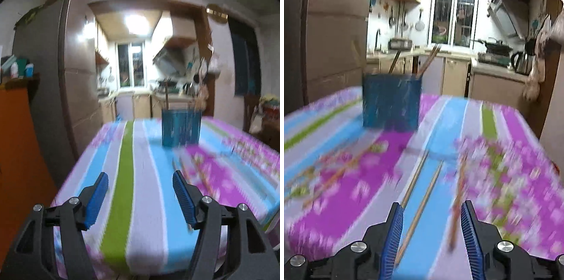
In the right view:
**Question:** Quick check: width of the blue holder at pixel <391, 102> (millimeters)?
**Answer:** Approximately 140 mm.

